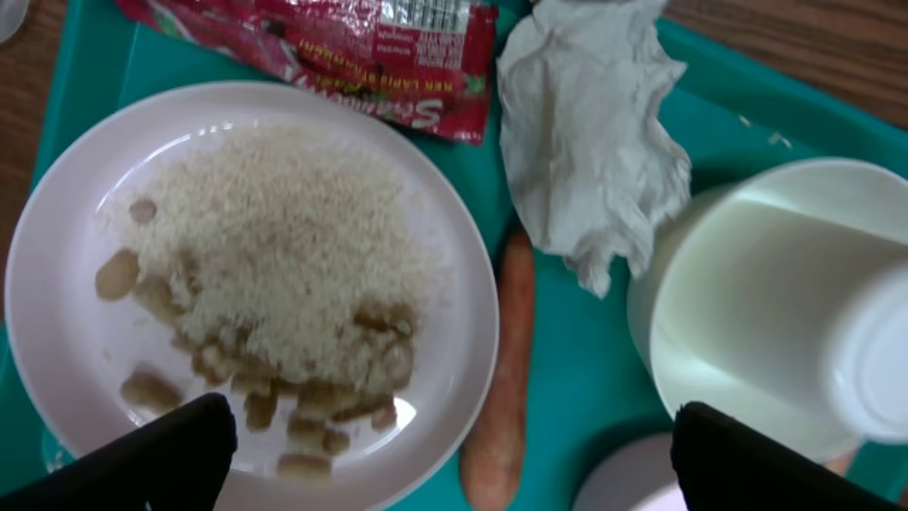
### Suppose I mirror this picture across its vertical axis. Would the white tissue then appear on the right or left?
left

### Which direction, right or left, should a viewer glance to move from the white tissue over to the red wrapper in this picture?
left

